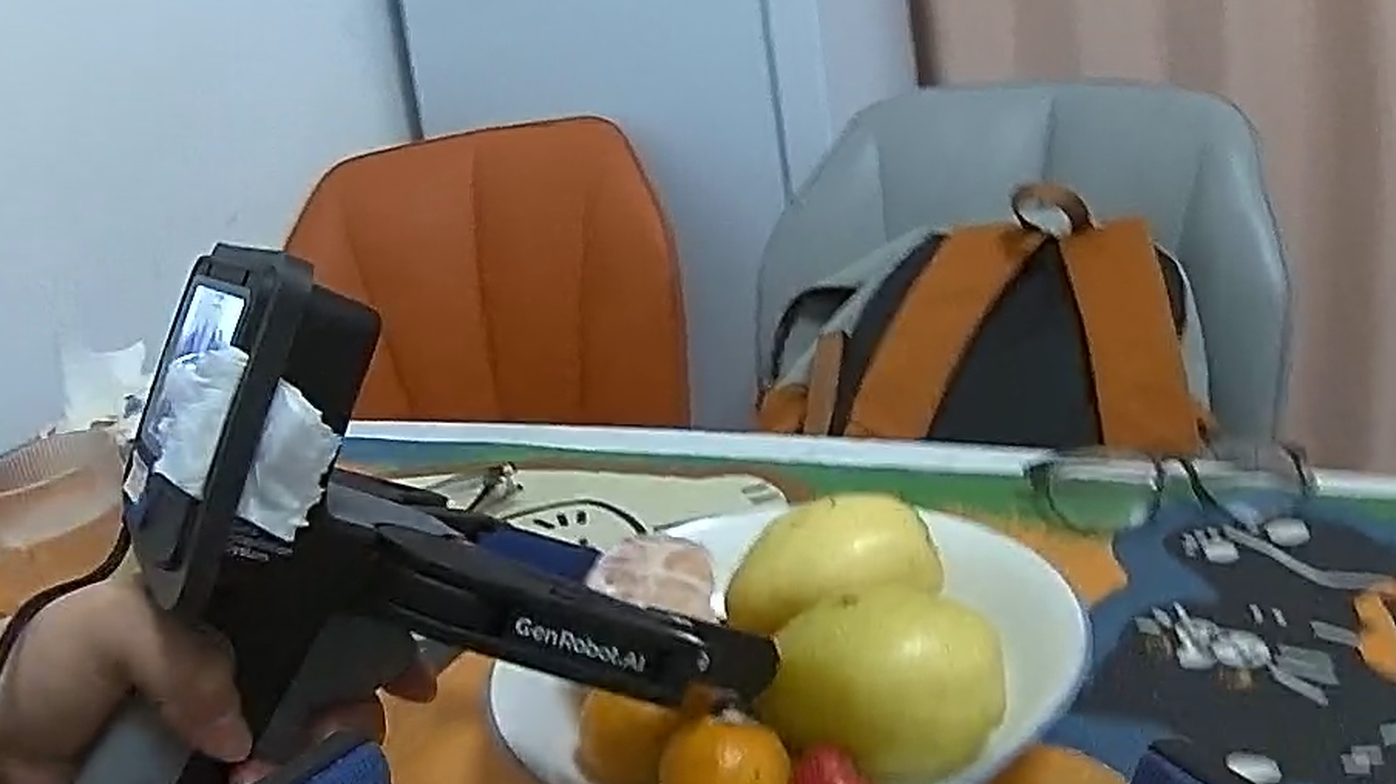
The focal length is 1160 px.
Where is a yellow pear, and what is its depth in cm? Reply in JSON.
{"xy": [839, 545], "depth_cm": 40.5}
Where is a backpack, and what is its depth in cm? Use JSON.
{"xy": [1035, 331], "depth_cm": 84.3}
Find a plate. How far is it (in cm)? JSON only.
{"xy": [1035, 616], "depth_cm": 39.1}
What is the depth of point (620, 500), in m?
0.619
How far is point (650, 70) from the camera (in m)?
1.242
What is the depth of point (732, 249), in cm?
127.6
